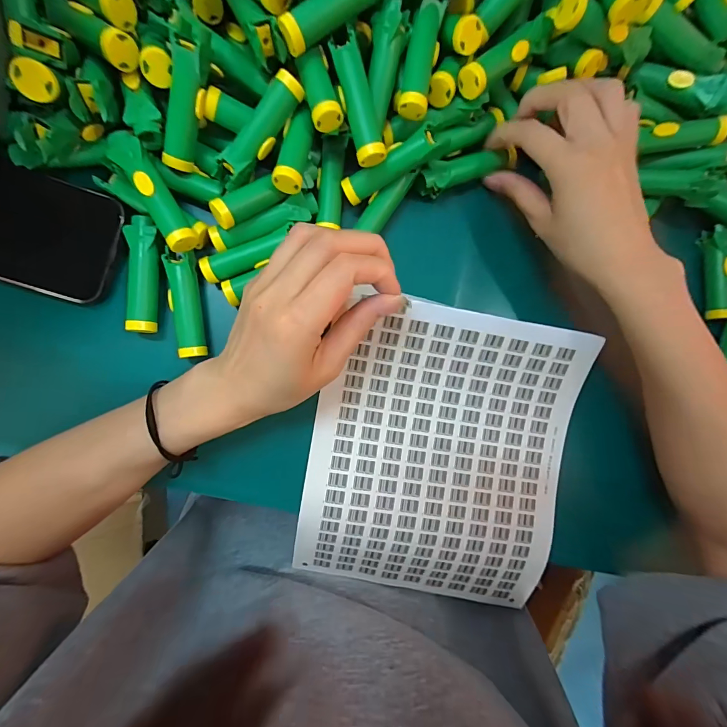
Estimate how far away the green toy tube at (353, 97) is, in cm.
23.0
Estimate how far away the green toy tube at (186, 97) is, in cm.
22.5
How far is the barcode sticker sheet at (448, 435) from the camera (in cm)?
28.2
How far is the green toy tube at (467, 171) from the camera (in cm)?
27.5
